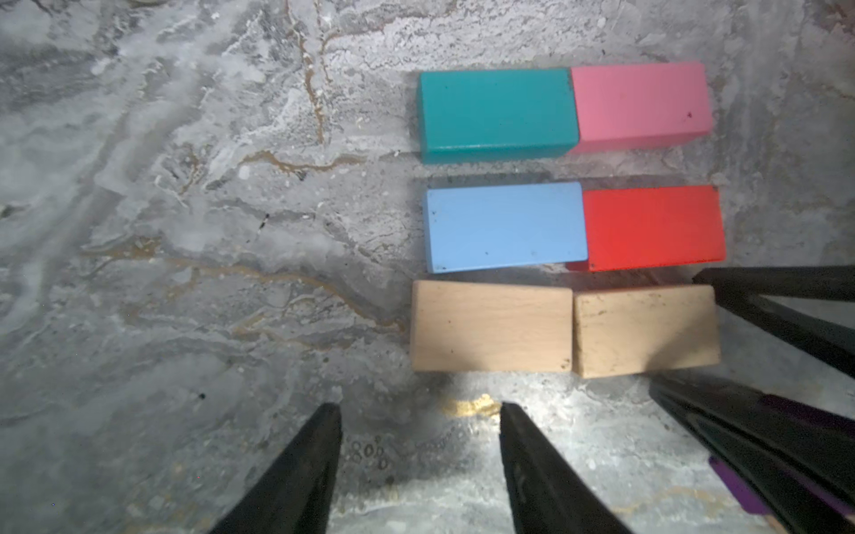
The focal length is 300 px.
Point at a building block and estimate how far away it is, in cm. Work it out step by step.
Location: (651, 225)
Edges: (649, 188), (653, 267)
Size in the image = √((653 - 649)² + (267 - 188)²) = 79 px
True size ≈ 2.9 cm
Depth = focal length × true size / size in the image = 300 × 2.9 / 79 = 11.0 cm
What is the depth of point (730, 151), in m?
0.140
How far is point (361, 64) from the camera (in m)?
0.122
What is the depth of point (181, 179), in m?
0.112
